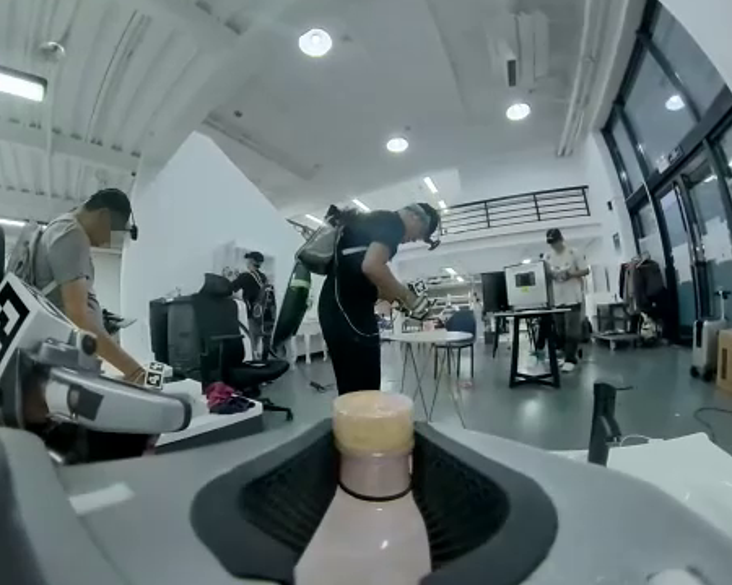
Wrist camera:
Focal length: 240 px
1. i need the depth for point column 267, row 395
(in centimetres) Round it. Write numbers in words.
Two hundred thirty-two centimetres.
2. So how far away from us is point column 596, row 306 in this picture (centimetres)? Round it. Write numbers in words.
Three hundred ninety-two centimetres.
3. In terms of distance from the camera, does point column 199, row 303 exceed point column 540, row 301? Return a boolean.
False
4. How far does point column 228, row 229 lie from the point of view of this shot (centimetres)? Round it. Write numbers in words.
Three hundred twenty centimetres.
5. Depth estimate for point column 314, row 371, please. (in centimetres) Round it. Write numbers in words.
Three hundred forty-one centimetres.
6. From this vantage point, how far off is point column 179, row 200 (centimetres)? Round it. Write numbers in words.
Two hundred thirty-seven centimetres.
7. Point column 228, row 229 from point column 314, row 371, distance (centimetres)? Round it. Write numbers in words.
Two hundred thirty-six centimetres.
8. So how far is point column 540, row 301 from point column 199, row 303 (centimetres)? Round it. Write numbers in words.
Two hundred eighty-nine centimetres.
